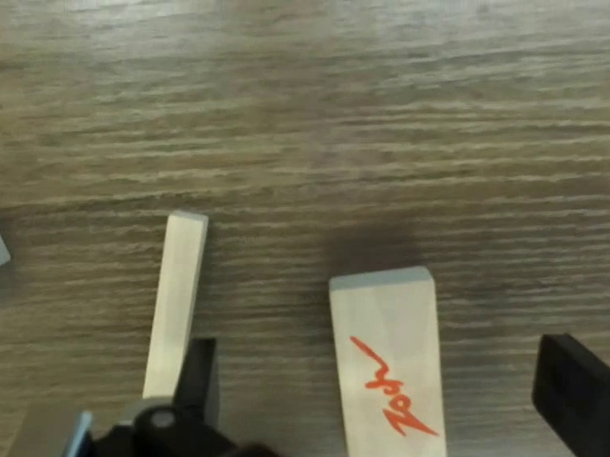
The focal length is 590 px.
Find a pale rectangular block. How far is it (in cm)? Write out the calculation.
Location: (381, 300)
Edges: (339, 380), (439, 369)
Apparent size = √((439 - 339)² + (380 - 369)²) = 101 px
Physical size ≈ 2.7 cm
Distance = focal length × physical size / apparent size = 590 × 2.7 / 101 = 15.8 cm
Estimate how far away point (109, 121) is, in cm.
16.1
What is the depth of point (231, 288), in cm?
17.2
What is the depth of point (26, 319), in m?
0.176
